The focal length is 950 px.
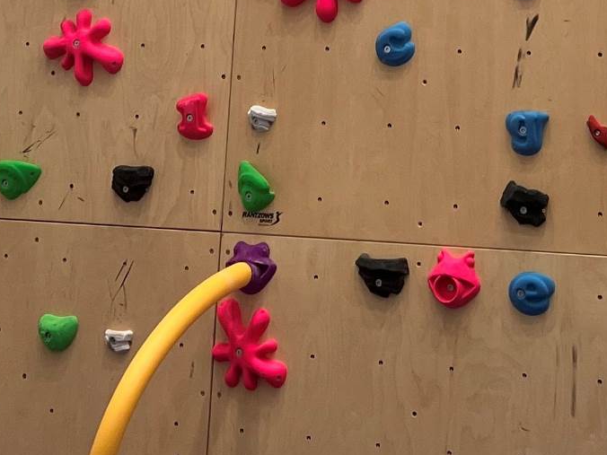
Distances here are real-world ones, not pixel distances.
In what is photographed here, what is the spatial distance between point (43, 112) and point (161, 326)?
616 millimetres

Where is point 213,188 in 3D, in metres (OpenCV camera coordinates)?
(-0.16, -0.07, 1.76)

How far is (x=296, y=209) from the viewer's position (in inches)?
67.8

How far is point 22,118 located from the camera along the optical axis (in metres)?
1.88

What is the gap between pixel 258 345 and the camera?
169cm

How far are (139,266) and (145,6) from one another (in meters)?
0.49

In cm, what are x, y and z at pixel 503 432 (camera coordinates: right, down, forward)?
(34, 35, 159)

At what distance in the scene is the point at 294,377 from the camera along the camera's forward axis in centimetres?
169

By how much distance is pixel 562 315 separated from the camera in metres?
1.59

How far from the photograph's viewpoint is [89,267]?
181 cm

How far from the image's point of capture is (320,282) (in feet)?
5.57

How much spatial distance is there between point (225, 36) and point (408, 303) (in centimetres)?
60

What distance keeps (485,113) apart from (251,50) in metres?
0.45

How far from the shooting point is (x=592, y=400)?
1.56 metres

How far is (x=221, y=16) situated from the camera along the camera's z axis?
5.91ft

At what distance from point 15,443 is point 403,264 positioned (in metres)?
0.79

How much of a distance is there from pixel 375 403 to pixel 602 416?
385 millimetres

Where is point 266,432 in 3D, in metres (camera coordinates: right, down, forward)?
(-0.06, 0.36, 1.69)
